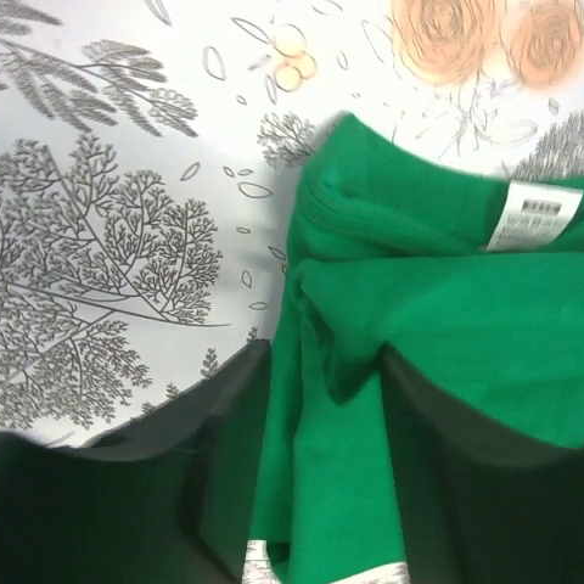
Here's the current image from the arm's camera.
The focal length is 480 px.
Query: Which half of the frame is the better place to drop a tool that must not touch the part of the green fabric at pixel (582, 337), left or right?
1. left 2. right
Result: 1
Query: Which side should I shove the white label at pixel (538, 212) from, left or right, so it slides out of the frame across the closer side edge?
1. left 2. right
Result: 1
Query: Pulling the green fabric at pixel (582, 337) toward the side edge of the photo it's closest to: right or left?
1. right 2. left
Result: 1
